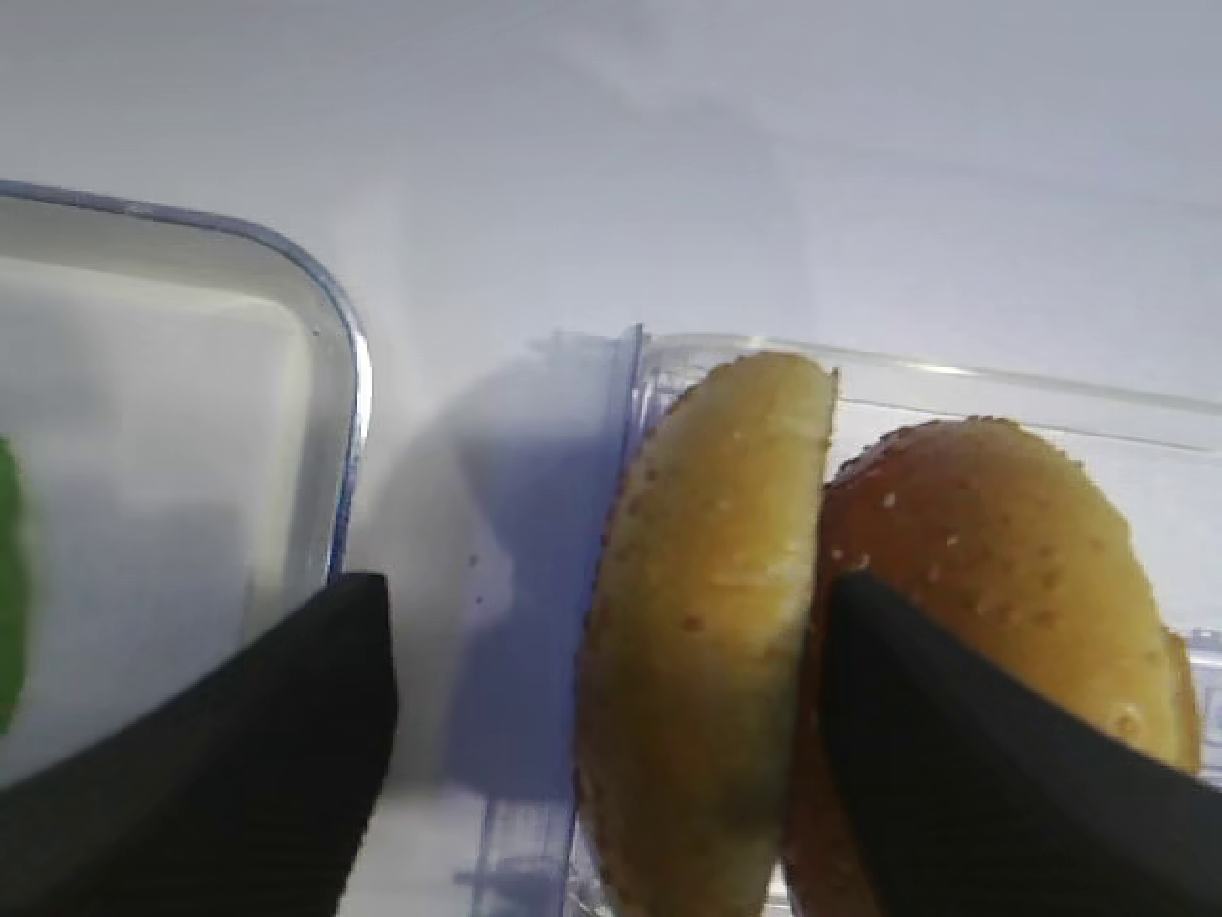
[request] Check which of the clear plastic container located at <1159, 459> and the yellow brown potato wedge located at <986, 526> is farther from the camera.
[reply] The clear plastic container lies farther out.
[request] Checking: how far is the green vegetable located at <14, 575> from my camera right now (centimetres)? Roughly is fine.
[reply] Approximately 19cm.
